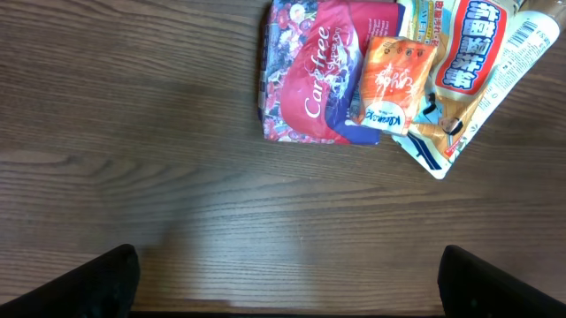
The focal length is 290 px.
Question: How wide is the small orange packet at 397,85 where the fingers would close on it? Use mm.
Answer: 51 mm.

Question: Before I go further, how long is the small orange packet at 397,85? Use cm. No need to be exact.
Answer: 7 cm.

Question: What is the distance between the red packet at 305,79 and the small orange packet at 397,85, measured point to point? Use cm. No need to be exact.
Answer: 8 cm.

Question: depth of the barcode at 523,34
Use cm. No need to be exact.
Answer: 28 cm.

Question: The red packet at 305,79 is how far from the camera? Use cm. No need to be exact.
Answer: 25 cm.

